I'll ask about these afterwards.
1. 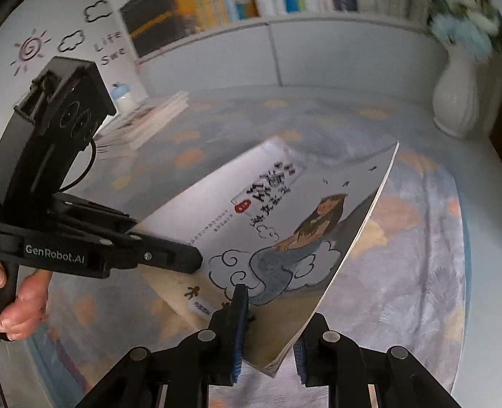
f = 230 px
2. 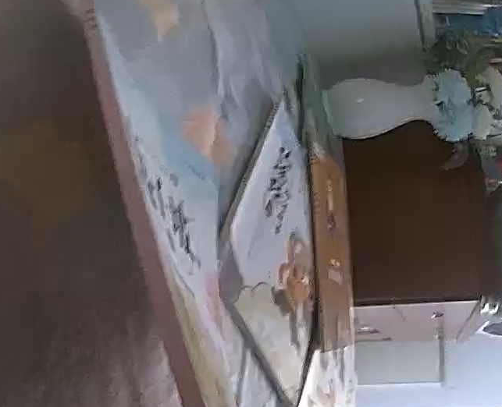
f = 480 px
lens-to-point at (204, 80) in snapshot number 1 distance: 591mm
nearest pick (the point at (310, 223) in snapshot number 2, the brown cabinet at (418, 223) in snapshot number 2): The point at (310, 223) in snapshot number 2
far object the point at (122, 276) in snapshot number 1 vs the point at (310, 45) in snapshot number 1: The point at (310, 45) in snapshot number 1
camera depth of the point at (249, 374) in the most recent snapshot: 292mm
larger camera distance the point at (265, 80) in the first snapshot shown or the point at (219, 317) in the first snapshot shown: The point at (265, 80) in the first snapshot shown
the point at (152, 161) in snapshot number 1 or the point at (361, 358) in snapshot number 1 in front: The point at (361, 358) in snapshot number 1
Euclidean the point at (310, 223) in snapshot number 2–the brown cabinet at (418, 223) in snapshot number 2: 368mm
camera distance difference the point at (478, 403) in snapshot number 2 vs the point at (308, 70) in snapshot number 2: 1104mm
